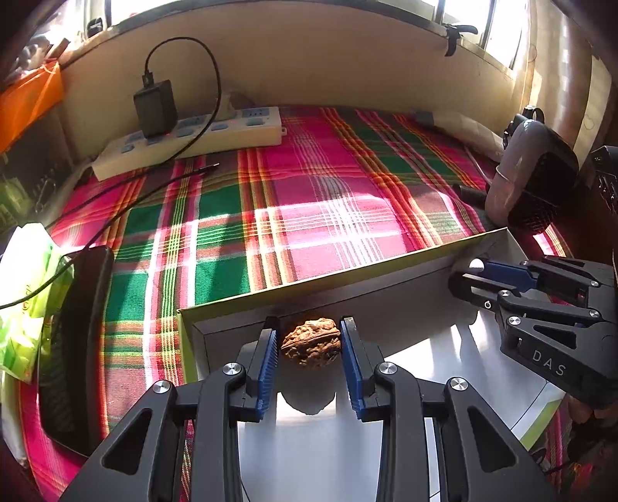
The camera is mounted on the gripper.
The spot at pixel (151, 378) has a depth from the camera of 4.2 inches.
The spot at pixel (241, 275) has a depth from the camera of 5.9 inches.
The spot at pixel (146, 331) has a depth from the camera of 4.8 inches.
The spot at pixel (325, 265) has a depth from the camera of 6.3 inches.
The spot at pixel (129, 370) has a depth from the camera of 4.2 inches.
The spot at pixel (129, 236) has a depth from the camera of 6.4 inches.
